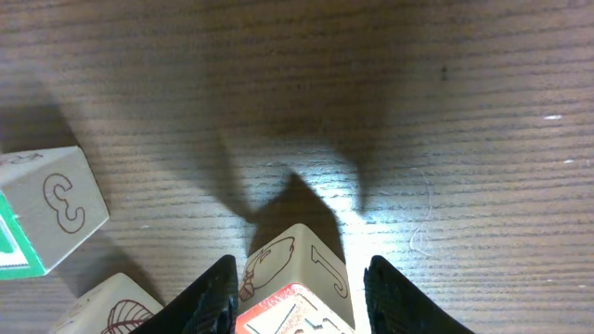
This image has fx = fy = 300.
What depth would a depth sensor at the camera report for the spot at (523,108)? Roughly is fine. Reply in plain English.
Answer:
About 9 cm.
In this image, is the spot at (251,176) over 20 cm away from the camera? (yes/no)
Answer:
no
What's the distance to the small cube located at (292,260) from the camera position? Roughly is fine. Reply in plain English.
Answer:
About 9 cm.
Give me the range from the camera to the spot at (394,210). Roughly is fine. Reply in plain English.
Answer:
It's about 11 cm away.
The spot at (104,263) — depth? Roughly is fine. Reply in plain English.
Answer:
Roughly 12 cm from the viewpoint.
What is the distance between the camera and the spot at (407,173)? Roughly is fine. Reply in plain English.
Answer:
Close to 10 cm.
